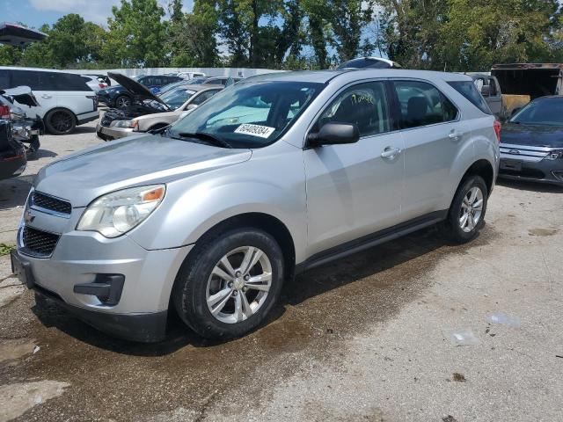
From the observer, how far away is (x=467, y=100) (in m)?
5.16

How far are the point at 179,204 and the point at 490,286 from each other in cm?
291

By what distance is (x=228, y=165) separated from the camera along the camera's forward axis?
3.21 metres

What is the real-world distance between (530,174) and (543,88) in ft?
33.7

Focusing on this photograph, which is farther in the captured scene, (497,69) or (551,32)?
(551,32)

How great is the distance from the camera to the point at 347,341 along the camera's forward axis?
3.38 m

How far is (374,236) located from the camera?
4219 mm

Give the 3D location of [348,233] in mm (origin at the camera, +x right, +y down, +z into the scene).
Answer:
(526, 175, 3930)

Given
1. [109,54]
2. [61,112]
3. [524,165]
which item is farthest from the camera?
[109,54]

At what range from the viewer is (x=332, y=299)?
404 cm

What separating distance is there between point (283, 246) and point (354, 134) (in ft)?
3.07

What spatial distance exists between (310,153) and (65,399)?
7.09 ft

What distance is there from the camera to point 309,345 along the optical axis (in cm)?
331

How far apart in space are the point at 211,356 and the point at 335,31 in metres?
41.6

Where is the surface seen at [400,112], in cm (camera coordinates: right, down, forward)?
(103, -85, 435)

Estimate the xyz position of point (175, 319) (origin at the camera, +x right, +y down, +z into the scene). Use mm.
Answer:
(-749, 767, 3555)

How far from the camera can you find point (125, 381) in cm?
289

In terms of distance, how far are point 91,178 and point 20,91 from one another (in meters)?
9.32

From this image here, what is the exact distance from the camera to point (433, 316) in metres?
3.77

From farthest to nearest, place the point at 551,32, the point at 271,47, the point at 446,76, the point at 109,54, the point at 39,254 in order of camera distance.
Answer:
the point at 109,54 → the point at 271,47 → the point at 551,32 → the point at 446,76 → the point at 39,254

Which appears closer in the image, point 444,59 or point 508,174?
point 508,174

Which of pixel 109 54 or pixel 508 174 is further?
pixel 109 54

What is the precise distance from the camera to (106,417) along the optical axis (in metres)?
2.58
